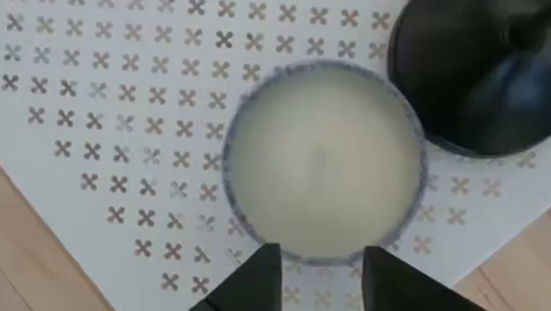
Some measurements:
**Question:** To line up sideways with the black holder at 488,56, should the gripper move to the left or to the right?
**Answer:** right

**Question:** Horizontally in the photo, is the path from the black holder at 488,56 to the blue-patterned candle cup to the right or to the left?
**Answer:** left

